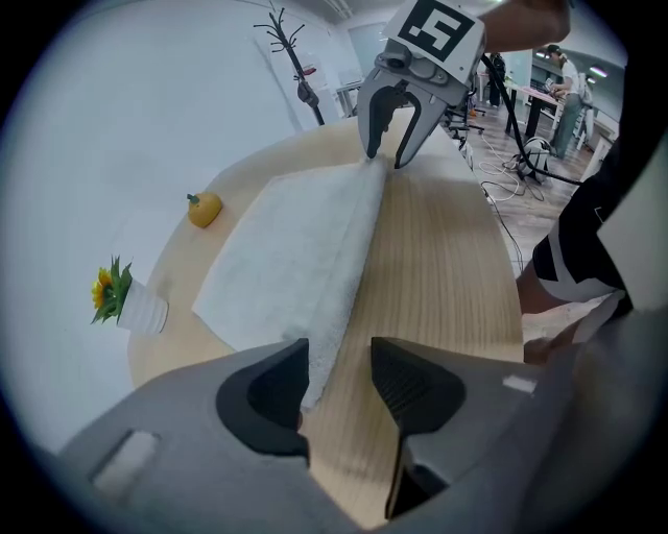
Need depth of pixel [324, 269] from the camera. In cm, please. Tell me briefly.
Answer: I'd say 15.4 cm.
What's the distance to pixel [222, 143] from the camera position, in cm? Tell me briefly.
Answer: Approximately 64.0 cm.
Of pixel [204, 234] and pixel [422, 278], which one is farther from the camera? Tell me briefly.
Answer: That would be pixel [204, 234].
If you measured straight from pixel [373, 386] to pixel [204, 234] with a ruler, what would you get, in cm? Tell me briefly.
Answer: Best guess: 44.8 cm.
